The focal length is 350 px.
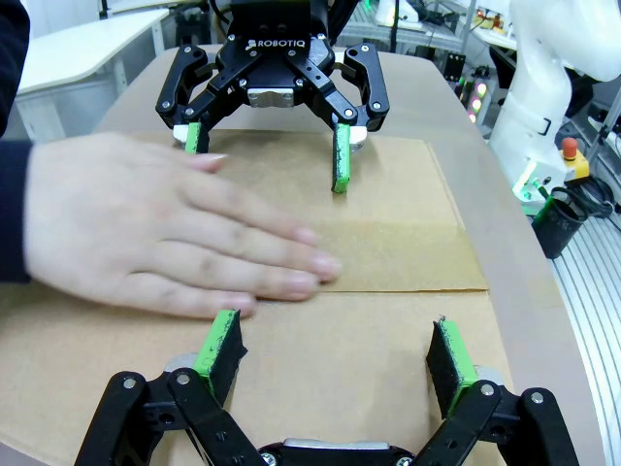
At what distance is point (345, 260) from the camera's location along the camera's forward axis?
7.41 inches

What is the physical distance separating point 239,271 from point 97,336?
8.1 cm

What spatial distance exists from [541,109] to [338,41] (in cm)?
113.8

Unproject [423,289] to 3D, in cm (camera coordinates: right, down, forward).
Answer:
(5.9, 2.7, 17.7)

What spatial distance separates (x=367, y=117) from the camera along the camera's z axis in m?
0.213

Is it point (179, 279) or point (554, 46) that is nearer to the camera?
point (179, 279)

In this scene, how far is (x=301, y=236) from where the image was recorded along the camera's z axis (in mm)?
183

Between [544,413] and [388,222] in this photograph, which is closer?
[544,413]

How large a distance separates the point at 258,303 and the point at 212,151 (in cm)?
13.2

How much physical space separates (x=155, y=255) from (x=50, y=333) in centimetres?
8.2

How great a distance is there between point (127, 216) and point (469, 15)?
1.694 meters

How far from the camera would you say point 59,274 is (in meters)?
0.126

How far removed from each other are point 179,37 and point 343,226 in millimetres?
2724

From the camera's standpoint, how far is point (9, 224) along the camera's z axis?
0.112 m

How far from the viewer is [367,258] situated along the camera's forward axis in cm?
18.9

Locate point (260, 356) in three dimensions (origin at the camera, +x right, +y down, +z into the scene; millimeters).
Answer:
(-23, 53, 151)

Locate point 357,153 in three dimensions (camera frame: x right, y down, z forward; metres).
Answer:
(0.034, -0.062, 0.250)

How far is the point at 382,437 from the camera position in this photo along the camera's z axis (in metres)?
0.129

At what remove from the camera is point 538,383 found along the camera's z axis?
0.784 feet

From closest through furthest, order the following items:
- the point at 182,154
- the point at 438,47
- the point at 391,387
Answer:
1. the point at 391,387
2. the point at 182,154
3. the point at 438,47

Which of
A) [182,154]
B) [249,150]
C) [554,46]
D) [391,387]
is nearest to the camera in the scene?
[391,387]

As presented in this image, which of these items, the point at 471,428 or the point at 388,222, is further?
the point at 388,222

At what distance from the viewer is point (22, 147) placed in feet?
0.401
